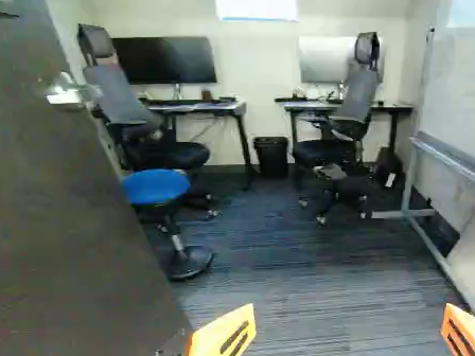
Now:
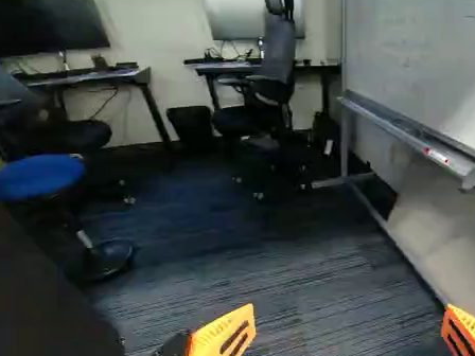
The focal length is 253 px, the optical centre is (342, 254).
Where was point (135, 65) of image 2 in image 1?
[234, 99]
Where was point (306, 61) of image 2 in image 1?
[380, 103]
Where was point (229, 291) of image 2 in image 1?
[287, 307]
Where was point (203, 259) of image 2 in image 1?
[267, 273]
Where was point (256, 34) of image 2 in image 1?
[338, 78]
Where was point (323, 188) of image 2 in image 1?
[383, 219]
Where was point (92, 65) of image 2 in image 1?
[200, 97]
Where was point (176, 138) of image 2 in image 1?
[257, 162]
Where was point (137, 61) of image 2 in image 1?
[236, 97]
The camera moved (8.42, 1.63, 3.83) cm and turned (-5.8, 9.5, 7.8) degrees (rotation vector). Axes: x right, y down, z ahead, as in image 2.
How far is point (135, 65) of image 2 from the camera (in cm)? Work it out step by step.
Same point in image 1: (234, 99)
Lens distortion: too large to triangulate
Depth ~ 215.0 cm
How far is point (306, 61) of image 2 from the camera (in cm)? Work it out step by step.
Same point in image 1: (380, 103)
Lens distortion: small
Corrected for the turn = (380, 103) rotated by (5.8, -9.5, -7.8) degrees = (315, 66)
Shift in x = 315 - 306 = 9 px, too small to triangulate
Depth ~ 242.1 cm
